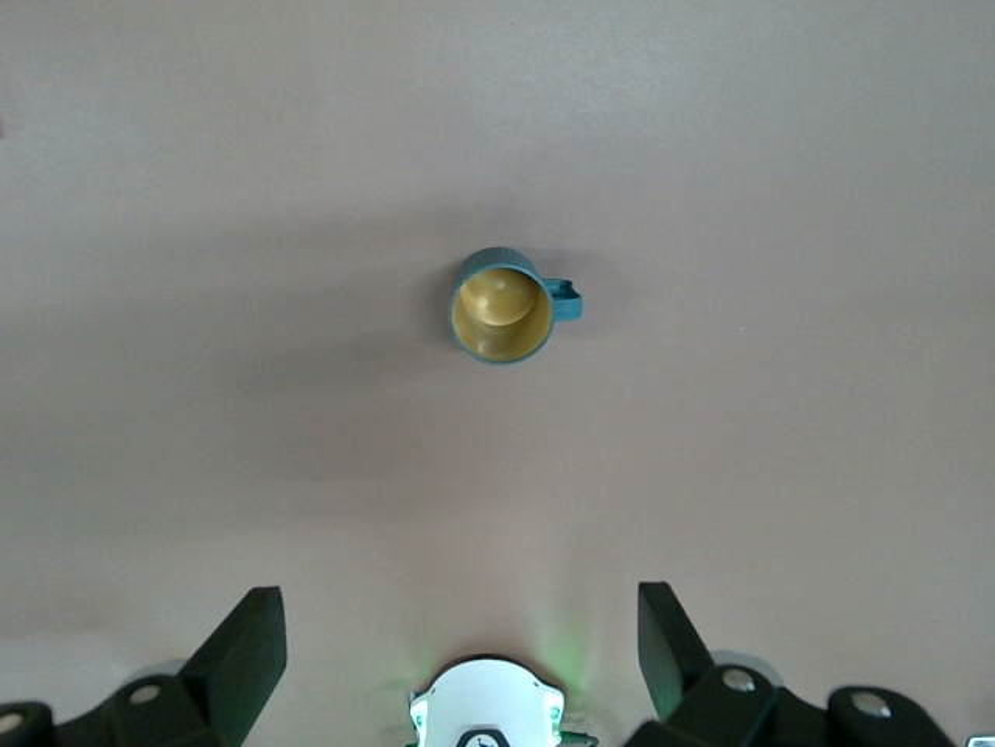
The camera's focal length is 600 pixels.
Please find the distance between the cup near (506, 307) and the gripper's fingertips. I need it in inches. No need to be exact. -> The fingertips are 16 in from the cup near (506, 307).
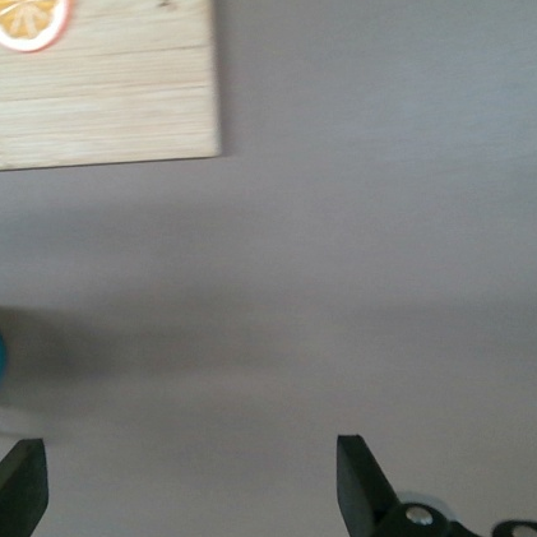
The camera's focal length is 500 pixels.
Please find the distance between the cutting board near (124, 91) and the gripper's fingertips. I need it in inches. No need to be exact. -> The fingertips are 9 in from the cutting board near (124, 91).
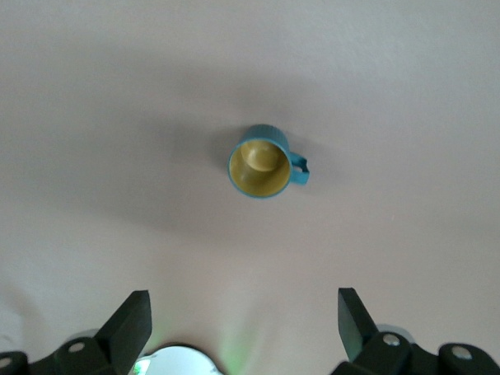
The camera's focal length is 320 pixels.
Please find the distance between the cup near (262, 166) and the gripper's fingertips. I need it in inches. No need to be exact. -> The fingertips are 13 in from the cup near (262, 166).
